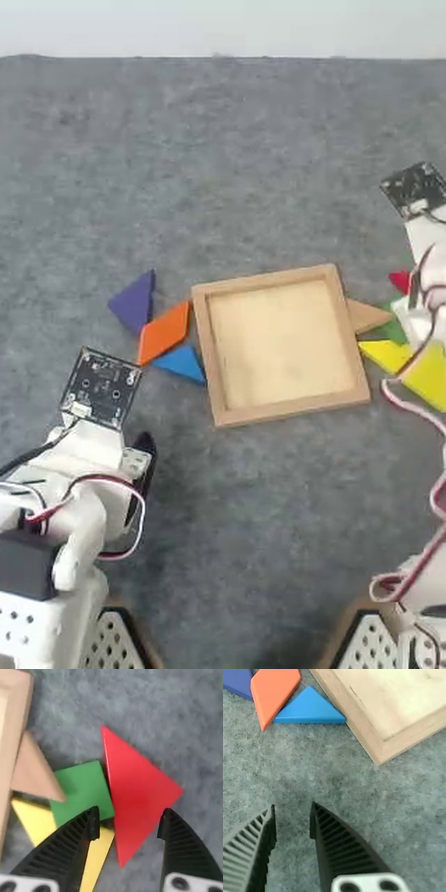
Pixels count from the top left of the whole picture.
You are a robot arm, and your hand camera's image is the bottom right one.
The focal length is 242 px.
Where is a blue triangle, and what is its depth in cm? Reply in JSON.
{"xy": [307, 707], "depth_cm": 15.5}
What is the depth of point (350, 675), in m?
0.164
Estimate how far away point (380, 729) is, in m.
0.154
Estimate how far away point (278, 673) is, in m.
0.158
